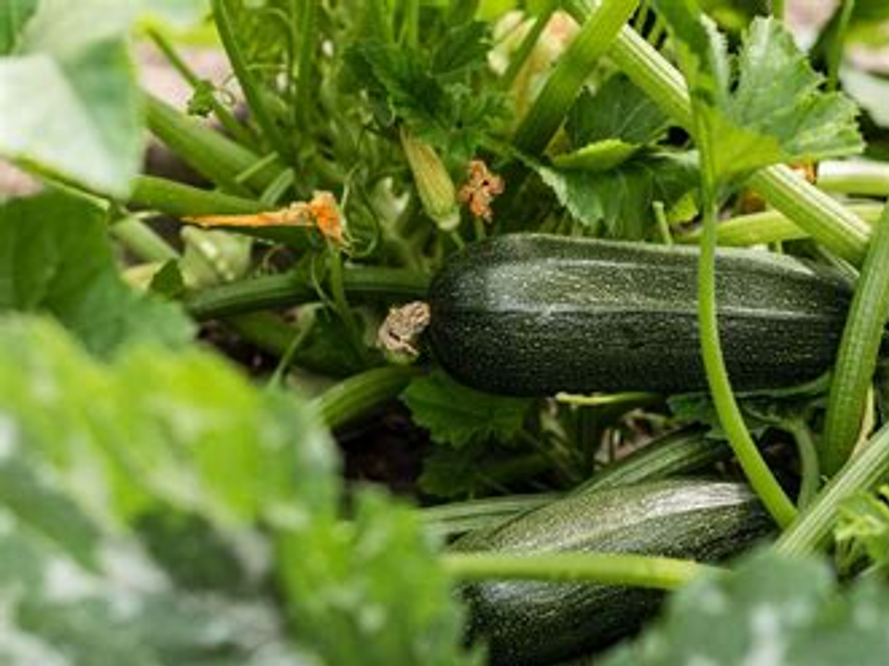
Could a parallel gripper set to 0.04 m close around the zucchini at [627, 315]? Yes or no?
no
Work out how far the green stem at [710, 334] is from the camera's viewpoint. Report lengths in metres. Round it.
roughly 1.2 m
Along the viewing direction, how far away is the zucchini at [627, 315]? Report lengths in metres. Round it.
roughly 1.3 m
